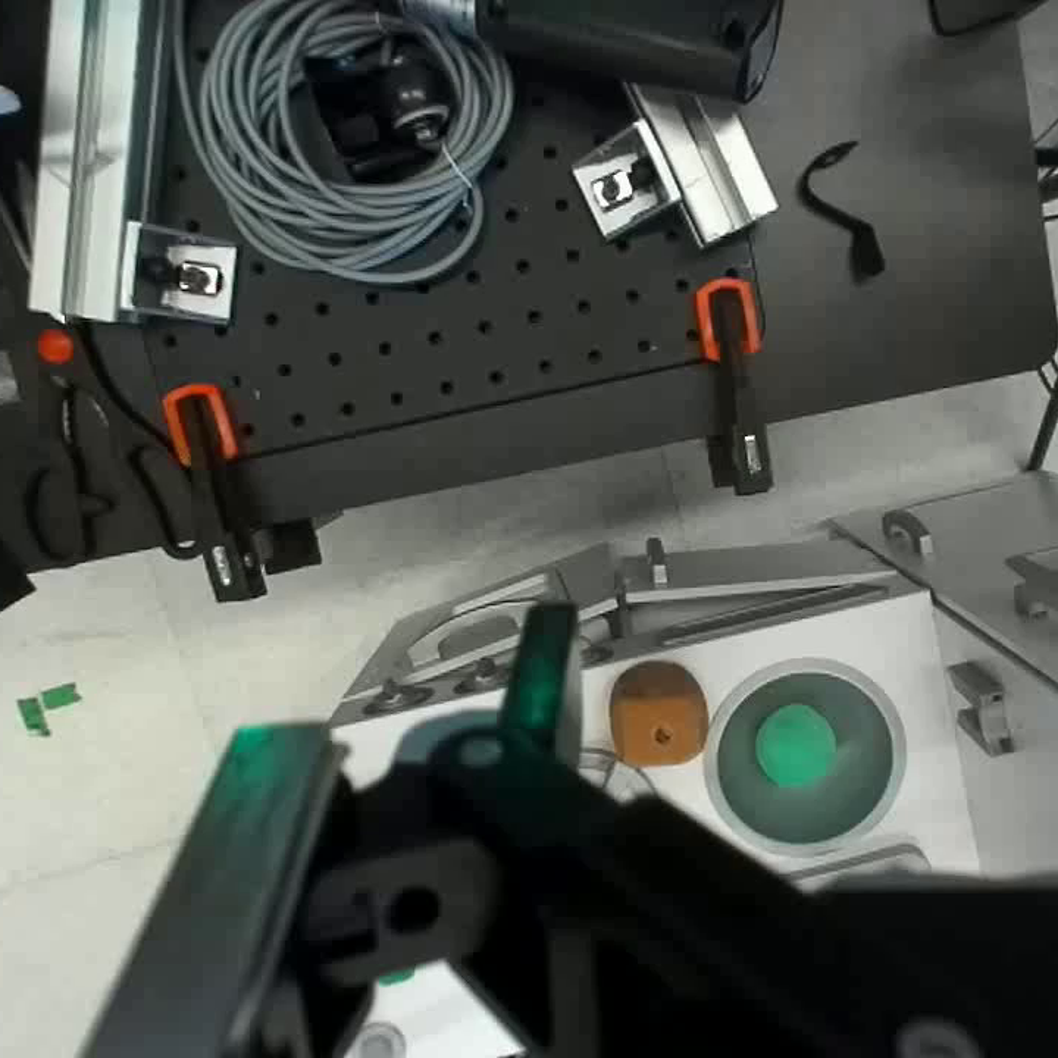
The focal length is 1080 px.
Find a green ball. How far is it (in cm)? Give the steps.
Position in the image: (792, 736)
Opposite edges: (766, 718), (824, 777)
Size in pixels = sqrt((824 - 766)**2 + (777 - 718)**2) = 83 px
Actual size ~ 6.7 cm
Distance from the camera = focal length * actual size / size in pixels = 1080 * 6.7 / 83 = 87.2 cm
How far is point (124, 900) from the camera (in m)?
1.324
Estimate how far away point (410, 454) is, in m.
0.588
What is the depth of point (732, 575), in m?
1.018
